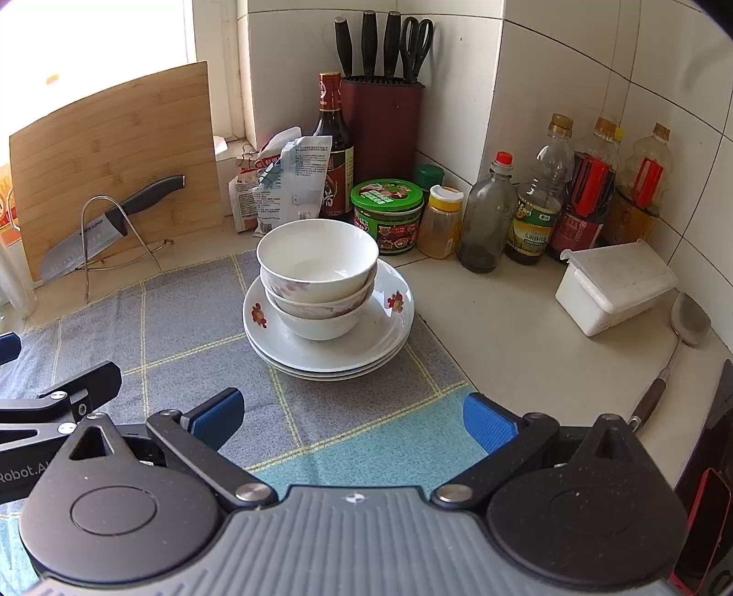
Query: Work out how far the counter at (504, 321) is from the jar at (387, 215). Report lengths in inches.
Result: 8 inches
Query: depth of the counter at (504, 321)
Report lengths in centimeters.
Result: 40 centimeters
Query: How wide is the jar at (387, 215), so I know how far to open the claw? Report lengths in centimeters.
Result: 9 centimeters
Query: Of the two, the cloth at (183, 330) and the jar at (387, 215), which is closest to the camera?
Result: the cloth
